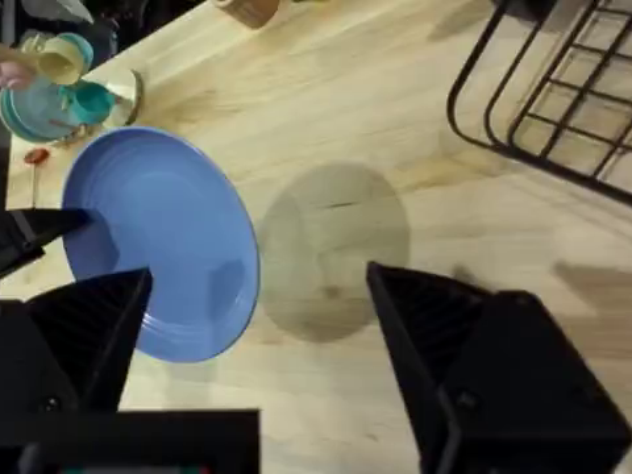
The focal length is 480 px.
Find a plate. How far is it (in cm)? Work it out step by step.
Pixel: (171, 225)
Opposite edges: (84, 151), (241, 331)
Span in pixels = √((241 − 84)² + (331 − 151)²) = 239 px
Real span ≈ 16.9 cm
Distance = focal length × real span ÷ span in pixels = 480 × 16.9 ÷ 239 = 33.9 cm
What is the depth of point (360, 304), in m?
0.44
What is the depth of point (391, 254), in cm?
43.0
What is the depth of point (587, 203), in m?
0.34
